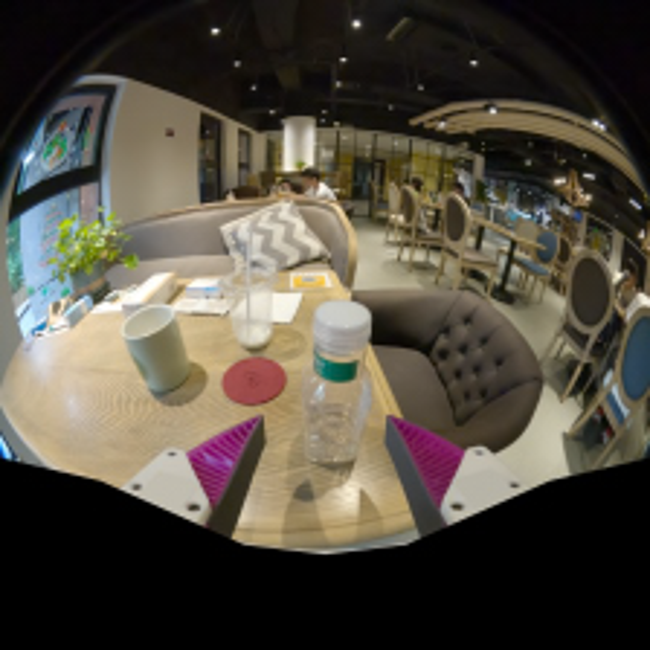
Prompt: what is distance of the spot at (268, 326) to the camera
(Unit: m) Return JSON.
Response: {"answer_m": 0.39}

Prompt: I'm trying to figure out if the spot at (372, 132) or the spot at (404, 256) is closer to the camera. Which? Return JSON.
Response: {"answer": "spot at (404, 256)"}

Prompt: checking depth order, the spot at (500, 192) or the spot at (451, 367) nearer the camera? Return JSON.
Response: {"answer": "spot at (451, 367)"}

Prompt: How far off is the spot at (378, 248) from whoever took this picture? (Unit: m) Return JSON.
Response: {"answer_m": 3.54}

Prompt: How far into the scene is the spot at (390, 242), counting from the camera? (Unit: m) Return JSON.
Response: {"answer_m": 3.91}

